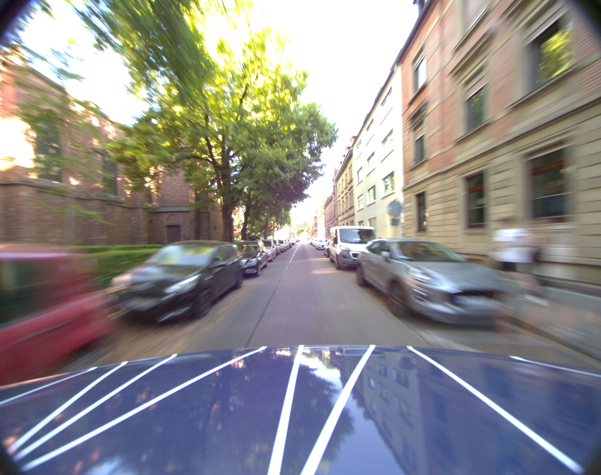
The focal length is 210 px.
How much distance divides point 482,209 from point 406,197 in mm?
3924

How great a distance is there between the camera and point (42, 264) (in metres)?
2.20

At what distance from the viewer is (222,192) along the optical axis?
17100 millimetres

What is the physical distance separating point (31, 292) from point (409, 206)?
43.8ft

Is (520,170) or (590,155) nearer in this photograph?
(590,155)

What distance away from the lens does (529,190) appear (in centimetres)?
595

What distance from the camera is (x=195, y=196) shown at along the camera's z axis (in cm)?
2637

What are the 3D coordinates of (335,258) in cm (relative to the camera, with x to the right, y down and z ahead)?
(165, 91, 1040)

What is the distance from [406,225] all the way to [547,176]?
6827mm

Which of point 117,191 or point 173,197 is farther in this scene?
point 173,197

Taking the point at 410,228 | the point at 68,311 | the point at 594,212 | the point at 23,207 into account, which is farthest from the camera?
the point at 23,207

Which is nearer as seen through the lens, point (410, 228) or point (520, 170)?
point (520, 170)

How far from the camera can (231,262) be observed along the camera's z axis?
20.0 feet

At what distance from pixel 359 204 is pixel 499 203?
1650 cm

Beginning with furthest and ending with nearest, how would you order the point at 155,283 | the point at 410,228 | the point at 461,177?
the point at 410,228 > the point at 461,177 > the point at 155,283

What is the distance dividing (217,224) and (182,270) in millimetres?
30887

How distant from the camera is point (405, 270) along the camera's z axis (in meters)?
4.10

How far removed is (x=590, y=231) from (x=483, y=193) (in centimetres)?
507

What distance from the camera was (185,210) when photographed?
86.9 ft

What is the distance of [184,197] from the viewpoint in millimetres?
27381

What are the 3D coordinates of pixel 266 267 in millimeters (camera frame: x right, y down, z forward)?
(-1868, 1462, 11346)

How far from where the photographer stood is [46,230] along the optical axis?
49.4ft

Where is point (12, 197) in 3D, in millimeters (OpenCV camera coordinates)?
(-17571, -2564, 12843)
